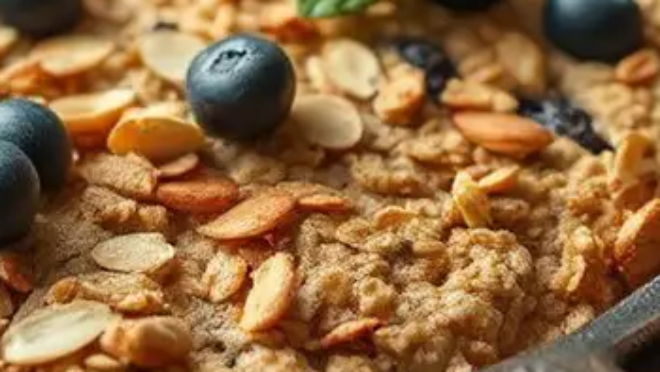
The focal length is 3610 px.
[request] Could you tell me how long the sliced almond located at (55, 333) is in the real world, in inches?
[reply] ~0.7 inches.
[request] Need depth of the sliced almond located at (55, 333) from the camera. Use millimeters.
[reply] ~538 millimeters.
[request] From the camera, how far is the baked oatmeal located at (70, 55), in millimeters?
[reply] ~590 millimeters.
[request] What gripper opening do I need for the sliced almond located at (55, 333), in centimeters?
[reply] ~0.8 centimeters.
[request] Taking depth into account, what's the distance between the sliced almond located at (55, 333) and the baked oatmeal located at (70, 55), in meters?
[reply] ~0.067 meters.
